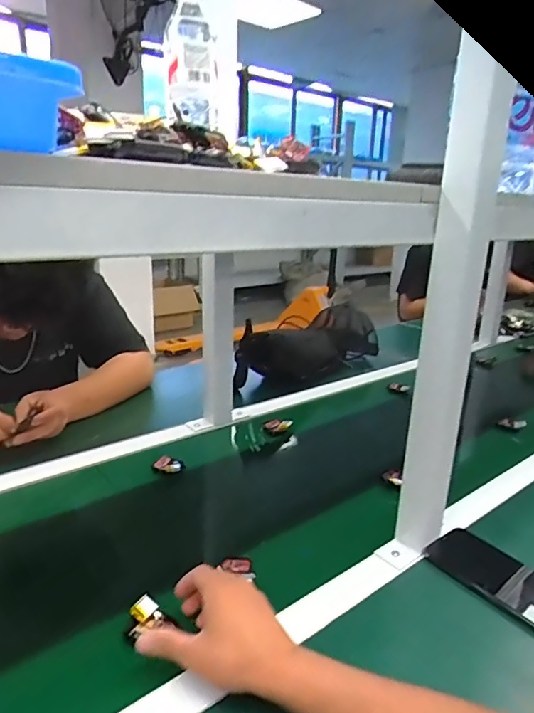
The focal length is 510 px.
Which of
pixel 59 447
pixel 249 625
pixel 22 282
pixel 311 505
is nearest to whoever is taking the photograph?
pixel 249 625

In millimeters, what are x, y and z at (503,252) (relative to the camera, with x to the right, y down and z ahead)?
(566, -247, 1202)

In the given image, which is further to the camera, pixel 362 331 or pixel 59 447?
pixel 362 331

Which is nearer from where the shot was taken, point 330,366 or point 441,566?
point 441,566

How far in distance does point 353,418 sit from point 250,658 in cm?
70.4

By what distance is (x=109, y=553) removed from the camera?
3.224 ft

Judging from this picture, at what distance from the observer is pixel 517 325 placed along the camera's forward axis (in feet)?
4.84

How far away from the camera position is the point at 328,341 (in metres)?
1.15

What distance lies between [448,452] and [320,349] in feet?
1.93

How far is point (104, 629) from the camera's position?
482 mm

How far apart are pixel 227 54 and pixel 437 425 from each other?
597 millimetres

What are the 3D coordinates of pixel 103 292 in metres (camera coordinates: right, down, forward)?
(-0.324, -0.126, 1.016)

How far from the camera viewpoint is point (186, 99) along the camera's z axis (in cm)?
61.0

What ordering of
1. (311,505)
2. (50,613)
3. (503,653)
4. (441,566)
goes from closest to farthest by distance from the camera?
(503,653)
(441,566)
(50,613)
(311,505)

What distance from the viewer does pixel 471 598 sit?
52.3 centimetres

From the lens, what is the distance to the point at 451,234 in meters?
0.49

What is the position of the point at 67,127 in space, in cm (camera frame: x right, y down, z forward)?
(-13.0, -14.9, 33.4)

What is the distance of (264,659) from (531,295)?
166.8cm

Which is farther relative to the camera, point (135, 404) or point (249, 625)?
point (135, 404)

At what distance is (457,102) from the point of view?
1.551 ft

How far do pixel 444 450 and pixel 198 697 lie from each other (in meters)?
0.35

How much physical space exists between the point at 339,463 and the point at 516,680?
65.8 centimetres

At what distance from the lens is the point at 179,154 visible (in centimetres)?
34.4
